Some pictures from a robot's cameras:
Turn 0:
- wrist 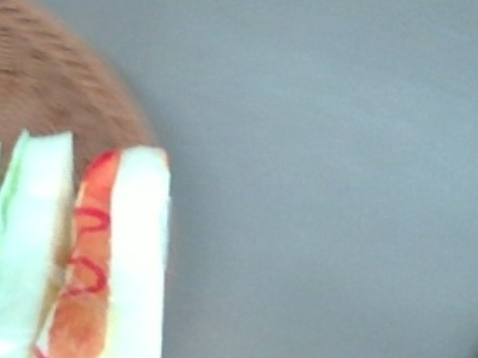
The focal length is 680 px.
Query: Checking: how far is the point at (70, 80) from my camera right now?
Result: 364 mm
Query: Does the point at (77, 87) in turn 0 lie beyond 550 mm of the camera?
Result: no
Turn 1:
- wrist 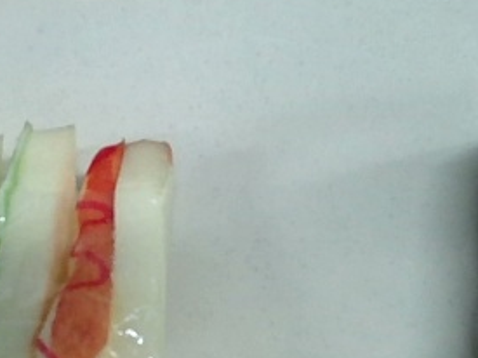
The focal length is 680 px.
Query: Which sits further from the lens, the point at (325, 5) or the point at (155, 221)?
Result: the point at (325, 5)
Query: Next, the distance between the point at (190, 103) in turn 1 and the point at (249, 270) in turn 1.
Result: 53 mm
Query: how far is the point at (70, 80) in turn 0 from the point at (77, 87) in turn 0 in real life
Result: 6 mm
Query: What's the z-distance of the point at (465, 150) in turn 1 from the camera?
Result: 221 mm
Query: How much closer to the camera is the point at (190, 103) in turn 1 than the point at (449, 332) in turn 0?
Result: 272 mm
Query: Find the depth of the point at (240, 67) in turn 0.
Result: 428 mm
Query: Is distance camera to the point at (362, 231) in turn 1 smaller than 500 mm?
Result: yes
